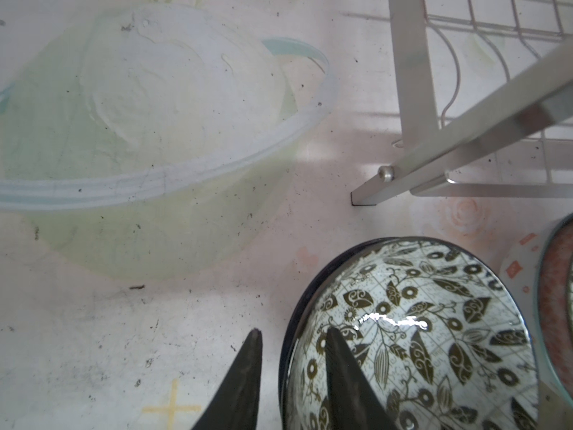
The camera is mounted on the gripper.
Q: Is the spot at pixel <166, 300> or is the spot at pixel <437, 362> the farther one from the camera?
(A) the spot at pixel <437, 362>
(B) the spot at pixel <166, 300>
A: (B) the spot at pixel <166, 300>
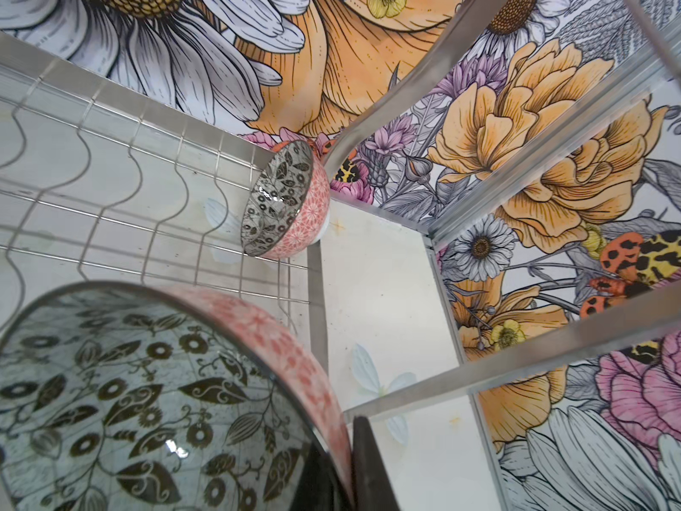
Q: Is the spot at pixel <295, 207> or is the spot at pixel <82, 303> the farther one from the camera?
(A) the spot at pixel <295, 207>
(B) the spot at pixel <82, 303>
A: (A) the spot at pixel <295, 207>
